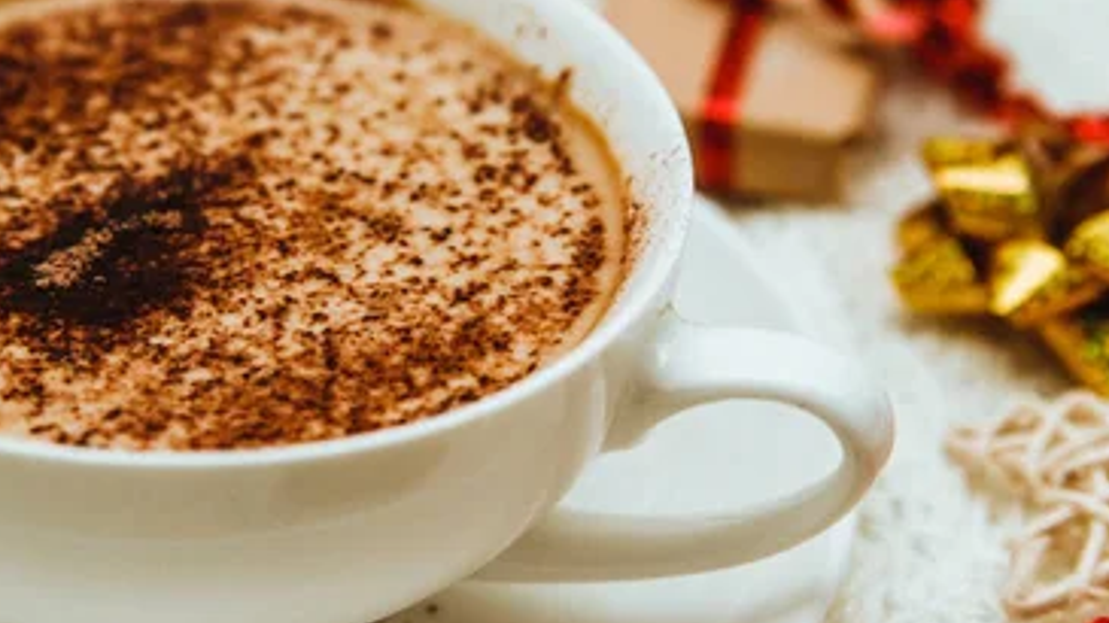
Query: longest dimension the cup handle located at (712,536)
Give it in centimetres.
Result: 4.2cm
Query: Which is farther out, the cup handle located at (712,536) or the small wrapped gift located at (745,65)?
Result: the small wrapped gift
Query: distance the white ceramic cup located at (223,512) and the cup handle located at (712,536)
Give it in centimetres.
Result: 5.7cm
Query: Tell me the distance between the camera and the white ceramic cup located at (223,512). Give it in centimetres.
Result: 25.8cm
